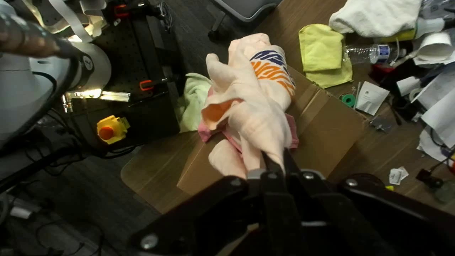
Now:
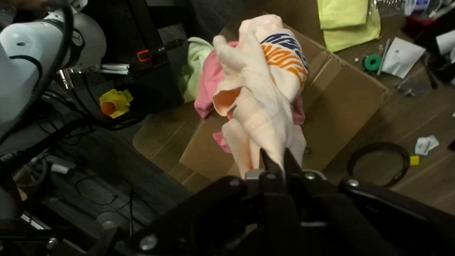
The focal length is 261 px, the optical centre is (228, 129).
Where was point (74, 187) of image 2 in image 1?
[33, 235]
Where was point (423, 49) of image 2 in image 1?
[388, 91]
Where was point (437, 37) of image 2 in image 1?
[397, 82]
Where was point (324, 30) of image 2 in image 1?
[306, 72]
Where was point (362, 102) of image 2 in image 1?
[346, 129]
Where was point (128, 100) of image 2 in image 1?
[126, 126]
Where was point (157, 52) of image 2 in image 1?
[160, 82]
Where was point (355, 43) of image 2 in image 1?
[332, 85]
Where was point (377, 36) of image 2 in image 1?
[350, 79]
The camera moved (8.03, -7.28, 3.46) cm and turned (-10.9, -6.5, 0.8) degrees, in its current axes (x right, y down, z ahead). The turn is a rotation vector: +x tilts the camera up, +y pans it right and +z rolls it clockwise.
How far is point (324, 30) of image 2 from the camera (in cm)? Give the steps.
Same point in image 1: (306, 72)
Lens distortion: small
With the camera's turn undone = (306, 72) rotated by (10.9, 6.5, -0.8) degrees = (345, 12)
Disparity in x = 345 - 324 = 21 px
Pixels from centre = 345 - 228 = 117 px
Depth = (focal length * move right - pixels from centre * move ahead) / disparity = (261 * 8.03 - 117 * 3.46) / 21 = (2095.83 - 404.82) / 21 = 1691.01 / 21 = 80.5 cm
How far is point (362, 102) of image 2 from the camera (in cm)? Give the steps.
Same point in image 1: (346, 129)
Lens distortion: small
With the camera's turn undone = (346, 129) rotated by (10.9, 6.5, -0.8) degrees = (386, 75)
Disparity in y = 75 - 102 = -27 px
Pixels from centre = 75 - 129 = -54 px
Depth = (focal length * move down - pixels from centre * move ahead) / disparity = (261 * (-7.28) - (-54) * 3.46) / (-27) = (-1900.08 - (-186.84)) / (-27) = -1713.24 / (-27) = 63.5 cm
